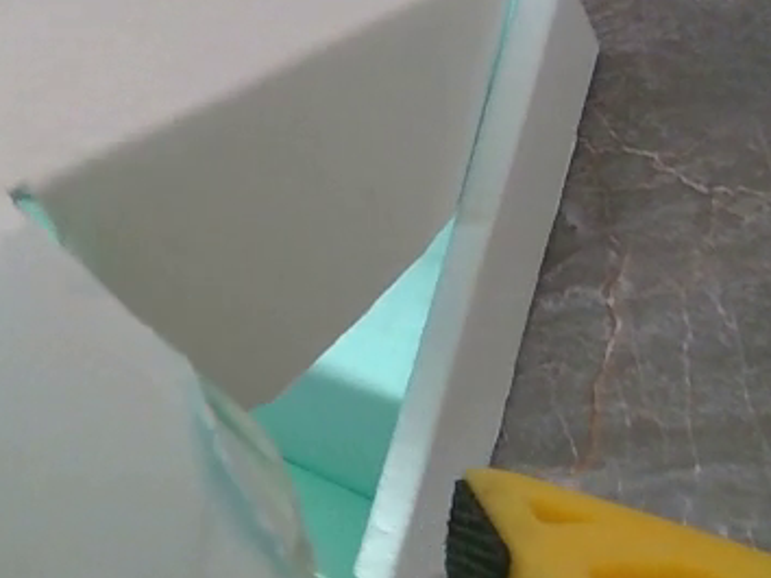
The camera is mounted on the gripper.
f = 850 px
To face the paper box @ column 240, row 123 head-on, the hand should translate 0 cm left and 4 cm up.
